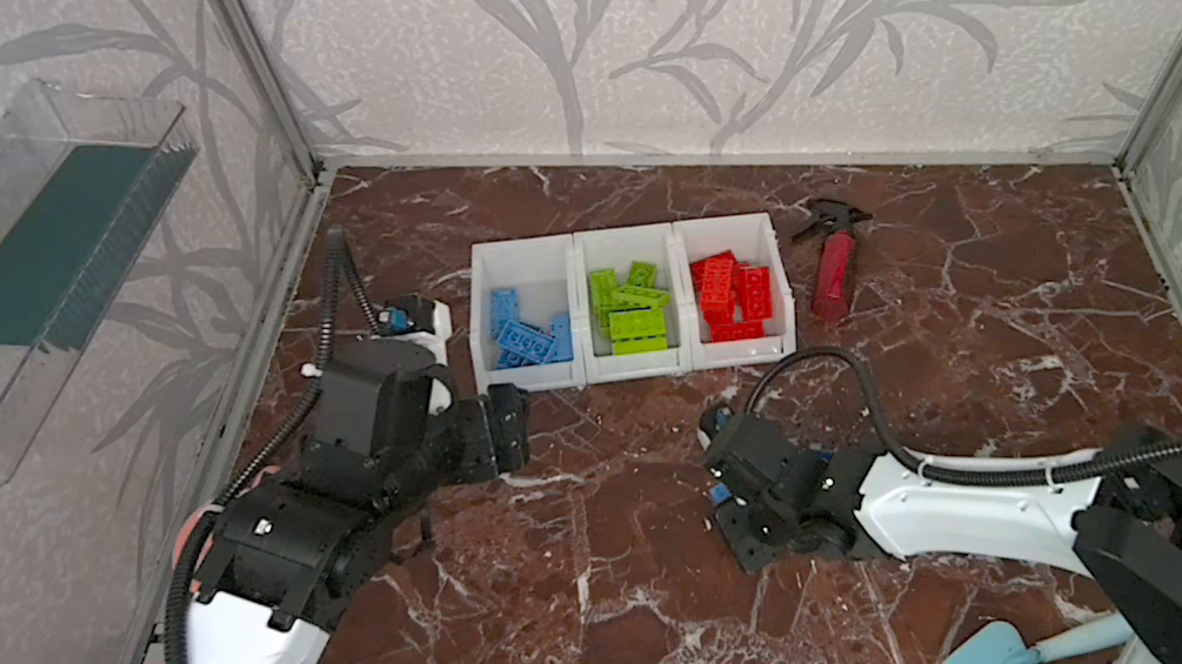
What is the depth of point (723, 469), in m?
0.711
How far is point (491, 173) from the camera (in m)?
1.227
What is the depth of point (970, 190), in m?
1.204
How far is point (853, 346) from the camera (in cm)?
104.1
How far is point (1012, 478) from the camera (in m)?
0.545
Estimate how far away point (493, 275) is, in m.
1.058
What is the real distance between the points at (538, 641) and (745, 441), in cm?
31.9
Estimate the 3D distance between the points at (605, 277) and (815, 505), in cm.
50.2
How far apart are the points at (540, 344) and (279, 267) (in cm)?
44.2
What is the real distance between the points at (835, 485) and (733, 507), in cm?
17.8
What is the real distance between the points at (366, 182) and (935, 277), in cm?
78.6
